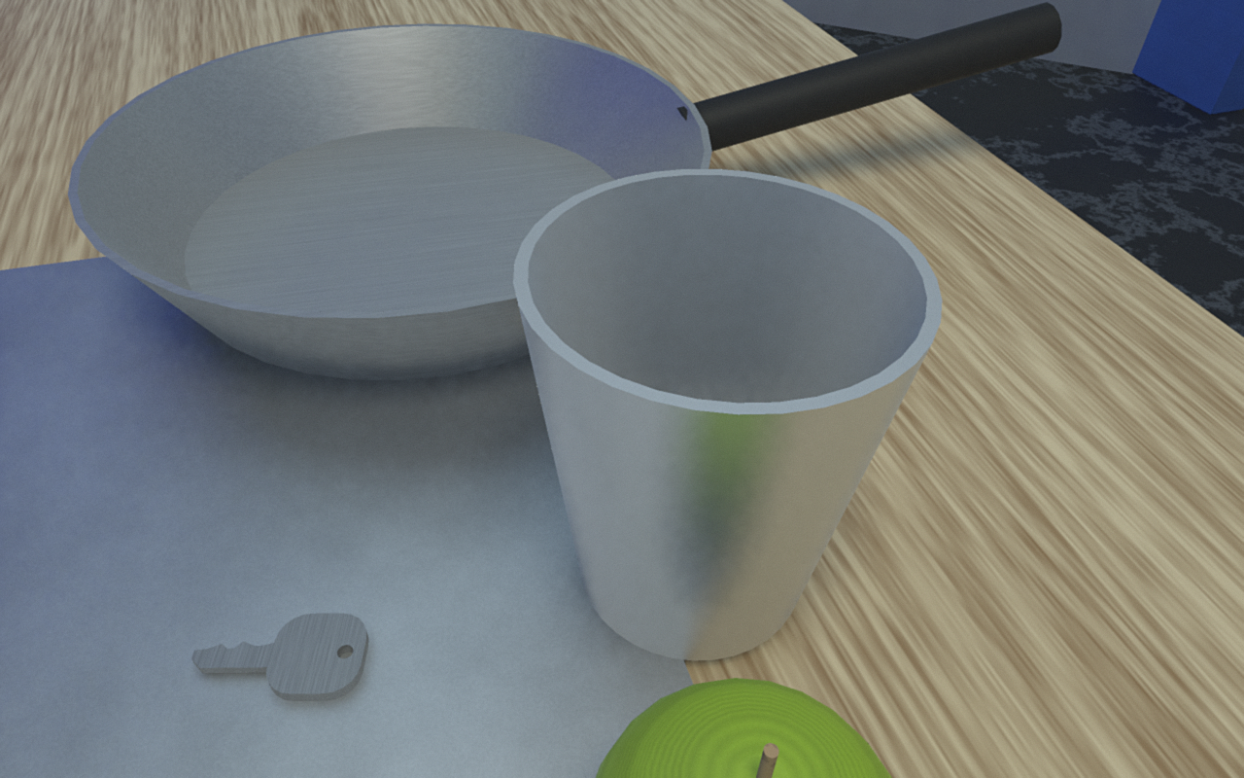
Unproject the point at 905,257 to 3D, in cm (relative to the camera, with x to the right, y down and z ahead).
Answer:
(6.2, -2.9, 19.9)

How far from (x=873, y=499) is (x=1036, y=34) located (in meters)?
0.242

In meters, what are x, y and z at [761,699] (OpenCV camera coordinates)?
(0.026, 0.058, 0.168)

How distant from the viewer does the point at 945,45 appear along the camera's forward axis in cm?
38.9

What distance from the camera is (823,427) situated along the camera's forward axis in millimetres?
165

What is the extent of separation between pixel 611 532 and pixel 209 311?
0.158 meters

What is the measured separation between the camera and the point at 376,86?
17.41 inches

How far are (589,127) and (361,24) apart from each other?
0.233 meters

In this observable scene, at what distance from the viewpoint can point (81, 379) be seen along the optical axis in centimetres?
31.0

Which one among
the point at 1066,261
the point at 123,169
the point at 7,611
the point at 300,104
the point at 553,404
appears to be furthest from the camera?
the point at 300,104

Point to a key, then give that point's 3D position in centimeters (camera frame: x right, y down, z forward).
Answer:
(299, 657), at (-8.1, 6.8, 22.8)

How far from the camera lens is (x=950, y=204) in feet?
1.377

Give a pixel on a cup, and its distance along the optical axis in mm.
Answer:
(721, 324), 245 mm

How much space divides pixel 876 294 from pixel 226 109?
12.72 inches

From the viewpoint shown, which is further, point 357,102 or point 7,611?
point 357,102

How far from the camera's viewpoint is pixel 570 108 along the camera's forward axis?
17.09 inches

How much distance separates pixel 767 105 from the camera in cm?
38.1

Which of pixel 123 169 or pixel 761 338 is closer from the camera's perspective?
pixel 761 338

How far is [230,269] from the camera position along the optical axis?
1.161ft
